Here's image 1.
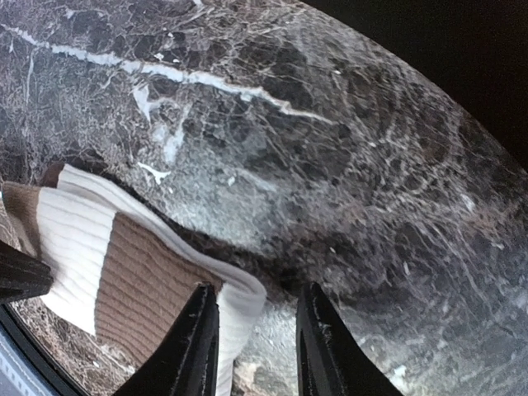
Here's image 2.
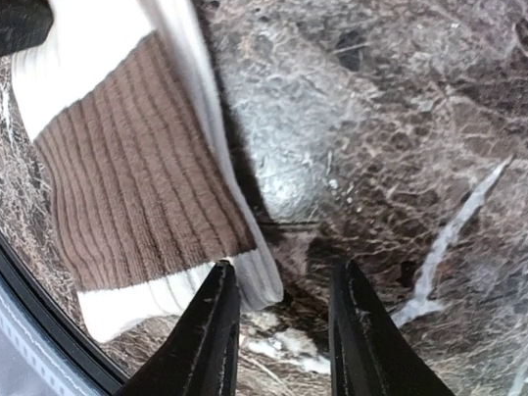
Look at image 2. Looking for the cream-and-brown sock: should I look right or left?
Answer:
left
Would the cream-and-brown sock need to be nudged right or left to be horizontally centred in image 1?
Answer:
right
